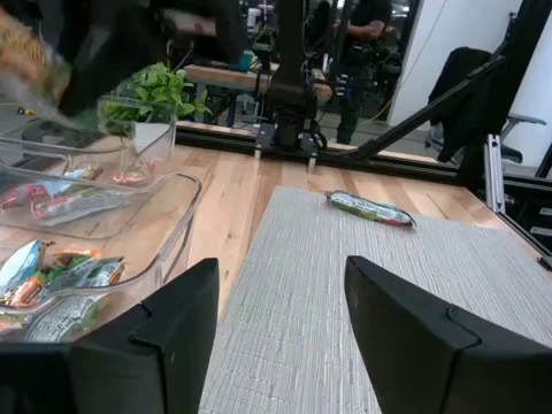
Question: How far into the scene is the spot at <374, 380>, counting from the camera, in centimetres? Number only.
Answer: 8.9

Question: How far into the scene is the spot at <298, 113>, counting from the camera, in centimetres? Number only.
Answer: 70.5

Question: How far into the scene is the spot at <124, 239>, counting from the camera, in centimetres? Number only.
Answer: 40.0

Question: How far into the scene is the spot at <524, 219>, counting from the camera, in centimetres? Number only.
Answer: 79.7

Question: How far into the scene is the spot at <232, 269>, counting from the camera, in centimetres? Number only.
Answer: 38.6

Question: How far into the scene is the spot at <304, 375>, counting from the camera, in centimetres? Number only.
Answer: 28.3

